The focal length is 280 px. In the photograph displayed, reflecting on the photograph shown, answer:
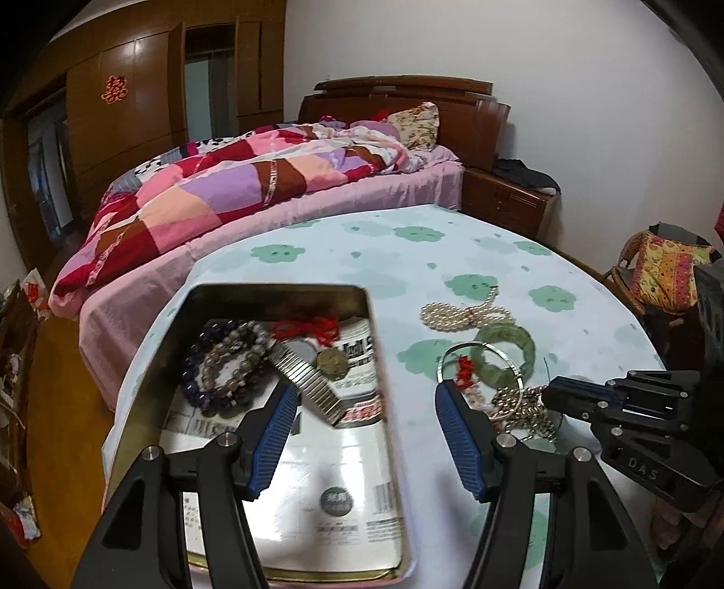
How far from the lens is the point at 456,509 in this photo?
128 mm

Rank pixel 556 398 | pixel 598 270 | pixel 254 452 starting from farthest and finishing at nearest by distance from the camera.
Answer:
pixel 598 270
pixel 556 398
pixel 254 452

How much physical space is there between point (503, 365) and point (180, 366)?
0.854 feet

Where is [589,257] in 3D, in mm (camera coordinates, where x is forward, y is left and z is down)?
(1366, -1479, -363)

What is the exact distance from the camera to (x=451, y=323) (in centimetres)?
24.5

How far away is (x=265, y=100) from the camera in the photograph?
7.982 ft

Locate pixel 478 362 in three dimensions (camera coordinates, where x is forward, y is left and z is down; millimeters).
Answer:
(204, -89, 39)

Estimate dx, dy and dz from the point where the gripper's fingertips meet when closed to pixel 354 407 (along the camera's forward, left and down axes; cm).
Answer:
(4.9, 0.7, 2.9)

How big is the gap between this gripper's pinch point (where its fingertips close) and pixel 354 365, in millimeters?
75

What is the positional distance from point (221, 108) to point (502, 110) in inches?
121.44

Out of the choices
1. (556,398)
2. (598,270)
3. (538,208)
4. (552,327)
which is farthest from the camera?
(598,270)

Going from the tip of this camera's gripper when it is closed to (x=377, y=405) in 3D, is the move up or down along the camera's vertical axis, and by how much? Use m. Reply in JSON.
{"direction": "down", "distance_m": 0.027}

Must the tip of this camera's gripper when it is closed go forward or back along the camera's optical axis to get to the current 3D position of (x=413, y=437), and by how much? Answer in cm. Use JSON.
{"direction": "forward", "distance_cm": 3.7}

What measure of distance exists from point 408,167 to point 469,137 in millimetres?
588

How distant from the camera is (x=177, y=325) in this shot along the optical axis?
0.563 ft

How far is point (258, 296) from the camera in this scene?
0.702 feet

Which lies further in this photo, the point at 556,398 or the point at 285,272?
the point at 285,272

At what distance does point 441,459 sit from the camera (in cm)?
15.5

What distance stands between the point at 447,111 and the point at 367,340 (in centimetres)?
182.4

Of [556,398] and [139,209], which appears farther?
[139,209]

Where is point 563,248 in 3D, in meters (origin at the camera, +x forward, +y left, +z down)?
(1.484, -1.328, -0.429)

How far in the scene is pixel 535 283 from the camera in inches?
11.79

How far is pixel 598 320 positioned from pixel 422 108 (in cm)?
174.4

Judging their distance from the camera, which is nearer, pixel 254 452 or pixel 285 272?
pixel 254 452

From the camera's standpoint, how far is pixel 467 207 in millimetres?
1509

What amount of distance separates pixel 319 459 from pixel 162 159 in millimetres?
2006

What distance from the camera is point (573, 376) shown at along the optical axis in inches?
7.86
